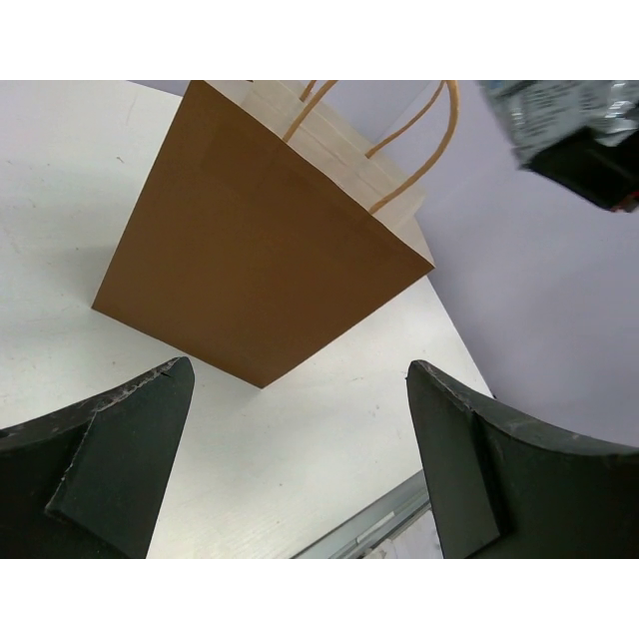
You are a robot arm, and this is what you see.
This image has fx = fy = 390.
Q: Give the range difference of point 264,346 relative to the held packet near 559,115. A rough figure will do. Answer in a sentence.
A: Point 264,346 is farther from the camera than the held packet near 559,115 by 172 millimeters.
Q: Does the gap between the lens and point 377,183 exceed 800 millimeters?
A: no
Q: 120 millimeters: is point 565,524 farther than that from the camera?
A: no
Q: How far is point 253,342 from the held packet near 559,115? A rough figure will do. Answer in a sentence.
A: distance from point 253,342 to the held packet near 559,115 is roughly 308 millimeters
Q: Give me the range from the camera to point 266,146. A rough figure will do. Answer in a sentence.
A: Measured from the camera, point 266,146 is 256 millimeters away.
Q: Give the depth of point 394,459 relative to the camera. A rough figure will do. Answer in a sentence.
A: From the viewpoint of this photo, point 394,459 is 547 millimeters away.
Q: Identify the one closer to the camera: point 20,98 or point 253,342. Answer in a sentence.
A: Measured from the camera, the closer of point 20,98 and point 253,342 is point 253,342.
